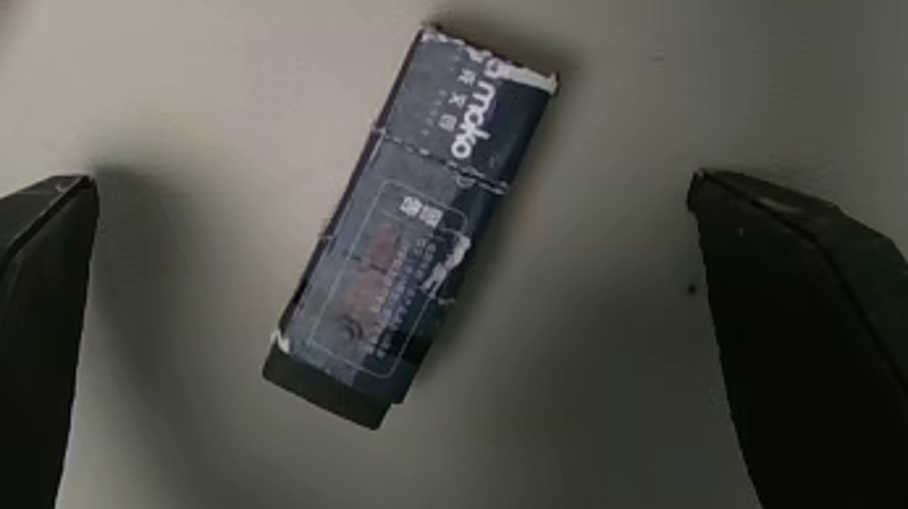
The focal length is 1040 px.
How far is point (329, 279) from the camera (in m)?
0.112
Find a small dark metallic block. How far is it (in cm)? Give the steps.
Pixel: (436, 179)
Edges: (321, 409), (491, 54)
Size in pixels = sqrt((491 - 321)**2 + (409 - 54)**2) = 394 px
Actual size ~ 4.3 cm
Distance from the camera = focal length * actual size / size in pixels = 1040 * 4.3 / 394 = 11.4 cm
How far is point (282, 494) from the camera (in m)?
0.127
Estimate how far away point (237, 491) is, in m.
0.127
